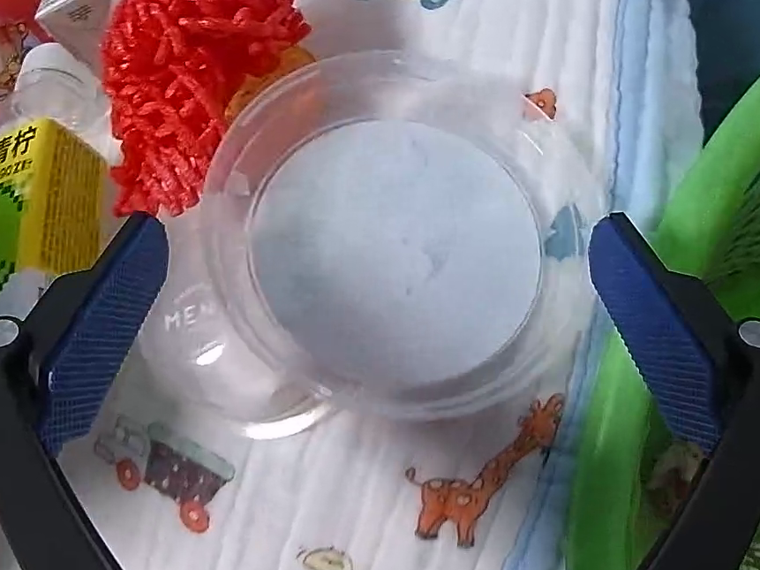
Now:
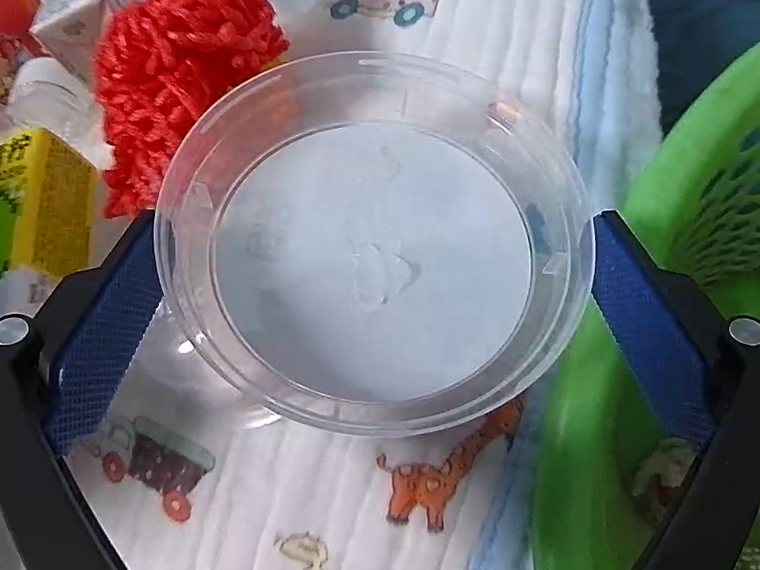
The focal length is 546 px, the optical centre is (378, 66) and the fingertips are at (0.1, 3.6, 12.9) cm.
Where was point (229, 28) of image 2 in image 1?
[244, 13]
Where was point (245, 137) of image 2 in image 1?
[279, 129]
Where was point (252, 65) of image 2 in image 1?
[270, 52]
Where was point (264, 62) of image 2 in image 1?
[283, 48]
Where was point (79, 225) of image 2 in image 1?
[87, 223]
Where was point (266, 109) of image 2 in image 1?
[298, 101]
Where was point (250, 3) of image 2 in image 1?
out of view
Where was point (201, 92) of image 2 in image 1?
[215, 82]
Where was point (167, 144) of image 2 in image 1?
[178, 139]
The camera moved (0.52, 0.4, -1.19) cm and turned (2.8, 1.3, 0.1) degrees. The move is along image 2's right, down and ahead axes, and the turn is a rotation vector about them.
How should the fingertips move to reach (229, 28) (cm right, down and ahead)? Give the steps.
Match in image 1: (244, 13)
Lens distortion: small
Without the rotation = (244, 13) rotated by (-2.8, -1.3, -0.1) degrees = (231, 40)
Shift in y = 40 - 28 = 12 px
Pixels from centre = 40 - 66 = -26 px
Depth = (focal length · move down - pixels from centre · move ahead) / shift = (546 · 0.4 - (-26) · (-1.19)) / 12 = (218.4 - 30.94) / 12 = 187.46 / 12 = 15.6 cm
Right of the camera = (x - centre x) · depth / focal length = (229 - 378) · 15.6 / 546 = -4.3 cm
Down from the camera = (y - centre y) · depth / focal length = (28 - 66) · 15.6 / 546 = -1.1 cm
Offset = (right, down, depth) - fingertips = (-4.3, -1.1, 15.6) - (0.1, 3.6, 12.9) = (-4.4, -4.7, 2.7) cm
Between the fingers? no
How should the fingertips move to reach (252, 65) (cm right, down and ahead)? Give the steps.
Match in image 1: (270, 52)
Lens distortion: small
Without the rotation = (270, 52) rotated by (-2.8, -1.3, -0.1) degrees = (257, 79)
Shift in y = 79 - 65 = 14 px
Pixels from centre = 79 - 66 = 13 px
Depth = (focal length · move down - pixels from centre · move ahead) / shift = (546 · 0.4 - 13 · (-1.19)) / 14 = (218.4 - (-15.47)) / 14 = 233.87 / 14 = 16.7 cm
Right of the camera = (x - centre x) · depth / focal length = (252 - 378) · 16.7 / 546 = -3.9 cm
Down from the camera = (y - centre y) · depth / focal length = (65 - 66) · 16.7 / 546 = 0.0 cm
Offset = (right, down, depth) - fingertips = (-3.9, 0.0, 16.7) - (0.1, 3.6, 12.9) = (-4.0, -3.6, 3.8) cm
Between the fingers? no
